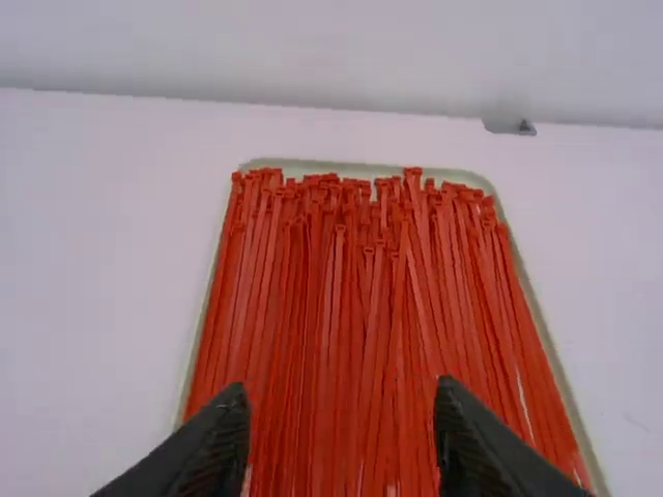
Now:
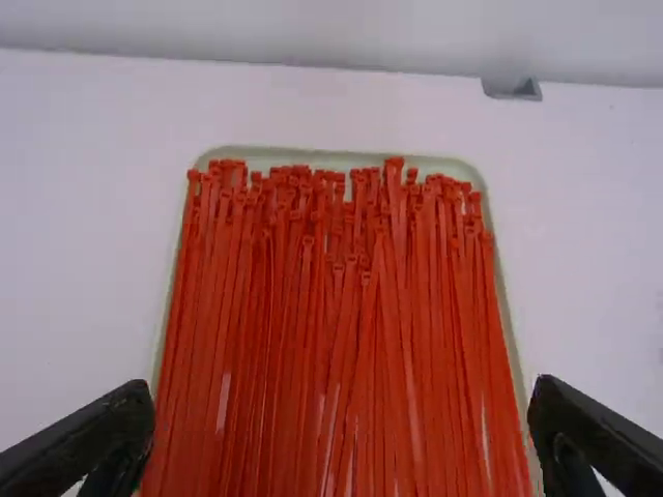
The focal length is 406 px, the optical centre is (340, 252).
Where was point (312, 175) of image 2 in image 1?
[340, 182]
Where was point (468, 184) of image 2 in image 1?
[480, 191]
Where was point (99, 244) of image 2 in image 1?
[151, 229]
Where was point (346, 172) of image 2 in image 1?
[371, 180]
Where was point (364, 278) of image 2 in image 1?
[393, 257]
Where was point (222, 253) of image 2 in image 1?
[263, 234]
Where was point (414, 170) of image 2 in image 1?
[431, 179]
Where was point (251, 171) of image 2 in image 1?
[286, 177]
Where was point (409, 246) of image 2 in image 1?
[432, 235]
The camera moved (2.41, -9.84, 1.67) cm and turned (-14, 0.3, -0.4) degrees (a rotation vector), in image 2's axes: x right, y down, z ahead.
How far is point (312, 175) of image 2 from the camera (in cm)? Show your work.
Same point in image 1: (340, 182)
Lens distortion: small
With the camera's turn undone = (340, 182) rotated by (14, -0.3, 0.4) degrees = (339, 73)
Shift in y = 73 - 175 = -102 px
Pixels from centre = 73 - 252 = -179 px
Depth = (focal length × move down - pixels from centre × move ahead) / shift = (406 × (-9.84) - (-179) × 1.67) / (-102) = (-3995.04 - (-298.93)) / (-102) = -3696.11 / (-102) = 36.2 cm
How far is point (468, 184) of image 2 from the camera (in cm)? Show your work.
Same point in image 1: (480, 191)
Lens distortion: small
With the camera's turn undone = (480, 191) rotated by (14, -0.3, 0.4) degrees = (488, 85)
Shift in y = 85 - 184 = -99 px
Pixels from centre = 85 - 252 = -167 px
Depth = (focal length × move down - pixels from centre × move ahead) / shift = (406 × (-9.84) - (-167) × 1.67) / (-99) = (-3995.04 - (-278.89)) / (-99) = -3716.15 / (-99) = 37.5 cm
